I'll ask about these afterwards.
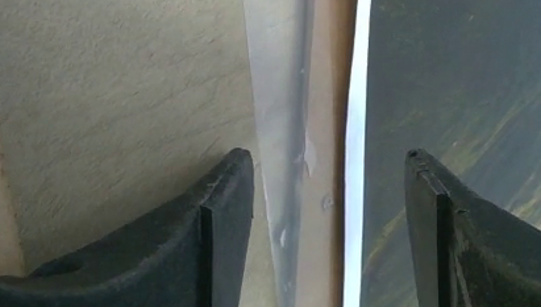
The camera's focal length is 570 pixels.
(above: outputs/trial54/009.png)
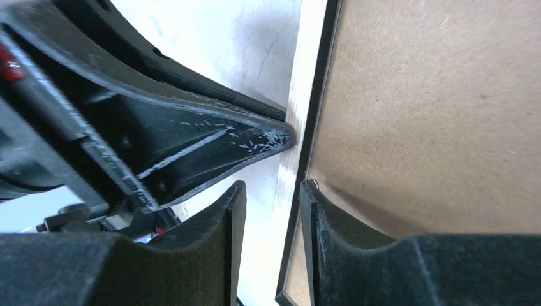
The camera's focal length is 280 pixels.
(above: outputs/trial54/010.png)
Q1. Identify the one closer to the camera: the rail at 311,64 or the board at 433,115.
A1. the board

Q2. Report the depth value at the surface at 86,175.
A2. 0.124m

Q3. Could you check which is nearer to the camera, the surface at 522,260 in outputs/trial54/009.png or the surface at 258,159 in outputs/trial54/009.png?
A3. the surface at 522,260 in outputs/trial54/009.png

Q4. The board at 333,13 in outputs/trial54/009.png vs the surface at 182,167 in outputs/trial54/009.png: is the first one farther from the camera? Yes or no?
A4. yes

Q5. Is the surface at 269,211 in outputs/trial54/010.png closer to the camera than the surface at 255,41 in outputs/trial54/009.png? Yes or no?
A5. no

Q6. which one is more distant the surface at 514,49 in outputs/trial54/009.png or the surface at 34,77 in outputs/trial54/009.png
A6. the surface at 514,49 in outputs/trial54/009.png

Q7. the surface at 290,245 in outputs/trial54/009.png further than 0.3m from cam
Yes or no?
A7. no

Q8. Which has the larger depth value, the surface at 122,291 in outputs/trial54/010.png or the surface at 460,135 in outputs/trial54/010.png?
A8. the surface at 460,135 in outputs/trial54/010.png

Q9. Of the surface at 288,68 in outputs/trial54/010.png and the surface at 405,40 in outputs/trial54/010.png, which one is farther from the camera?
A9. the surface at 288,68 in outputs/trial54/010.png

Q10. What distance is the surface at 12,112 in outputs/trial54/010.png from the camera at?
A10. 0.102m

